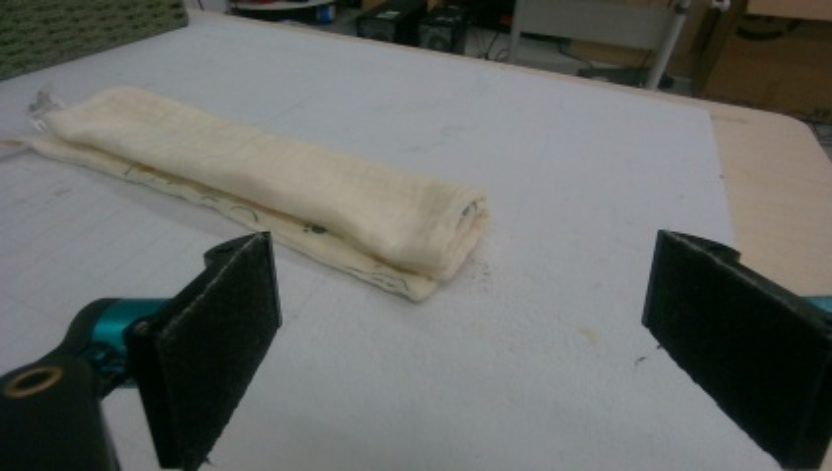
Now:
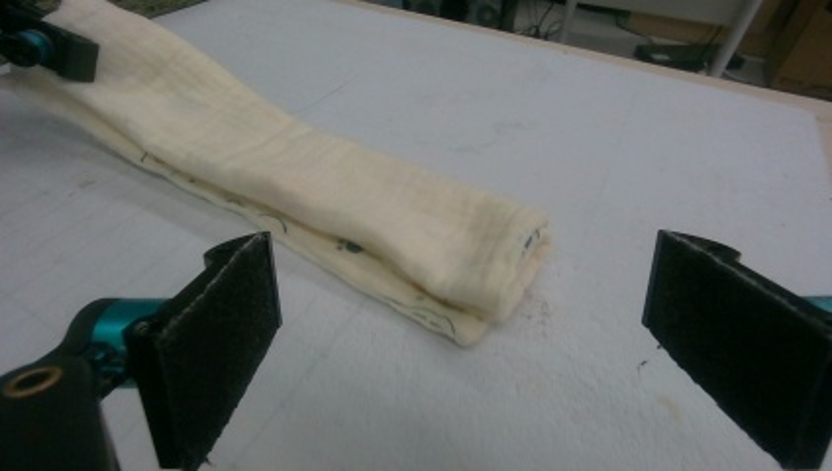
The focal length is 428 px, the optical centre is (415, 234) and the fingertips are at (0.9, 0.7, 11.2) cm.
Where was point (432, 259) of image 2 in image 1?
[386, 232]
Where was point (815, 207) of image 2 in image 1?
[708, 183]
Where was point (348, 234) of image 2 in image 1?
[312, 215]
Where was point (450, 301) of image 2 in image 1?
[402, 265]
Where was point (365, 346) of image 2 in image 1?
[332, 307]
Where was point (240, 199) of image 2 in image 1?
[214, 194]
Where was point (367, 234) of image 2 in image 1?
[329, 213]
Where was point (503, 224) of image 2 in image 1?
[445, 200]
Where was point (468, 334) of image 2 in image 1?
[419, 291]
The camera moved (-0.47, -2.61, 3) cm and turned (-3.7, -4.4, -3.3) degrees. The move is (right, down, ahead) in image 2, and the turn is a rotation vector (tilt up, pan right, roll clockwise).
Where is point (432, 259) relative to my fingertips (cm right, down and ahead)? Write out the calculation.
In image 1: (386, 232)
Lens distortion: small
Corrected for the turn = (386, 232) rotated by (3.7, 4.4, 3.3) degrees = (420, 204)
Disparity in y = 204 − 259 = -55 px
Pixels from centre = 204 − 234 = -30 px
Depth = (focal length × move down − pixels from centre × move ahead) ÷ disparity = (428 × (-2.61) − (-30) × 3) ÷ (-55) = (-1117.08 − (-90)) ÷ (-55) = -1027.08 ÷ (-55) = 18.7 cm
Right of the camera = (x − centre x) × depth ÷ focal length = (432 − 415) × 18.7 ÷ 428 = 0.7 cm
Down from the camera = (y − centre y) × depth ÷ focal length = (259 − 234) × 18.7 ÷ 428 = 1.1 cm
From the fingertips = (right, down, depth) − fingertips = (0.7, 1.1, 18.7) − (0.9, 0.7, 11.2) = (-0.2, 0.4, 7.5) cm
Is that point where the fingertips would close? no
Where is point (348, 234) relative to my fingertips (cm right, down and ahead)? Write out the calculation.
In image 1: (312, 215)
Lens distortion: small
Corrected for the turn = (312, 215) rotated by (3.7, 4.4, 3.3) degrees = (348, 183)
Disparity in y = 183 − 234 = -51 px
Pixels from centre = 183 − 234 = -51 px
Depth = (focal length × move down − pixels from centre × move ahead) ÷ disparity = (428 × (-2.61) − (-51) × 3) ÷ (-51) = (-1117.08 − (-153)) ÷ (-51) = -964.08 ÷ (-51) = 18.9 cm
Right of the camera = (x − centre x) × depth ÷ focal length = (348 − 415) × 18.9 ÷ 428 = -3.0 cm
Down from the camera = (y − centre y) × depth ÷ focal length = (234 − 234) × 18.9 ÷ 428 = 0.0 cm
From the fingertips = (right, down, depth) − fingertips = (-3.0, 0.0, 18.9) − (0.9, 0.7, 11.2) = (-3.9, -0.7, 7.7) cm
Is that point where the fingertips would close? no
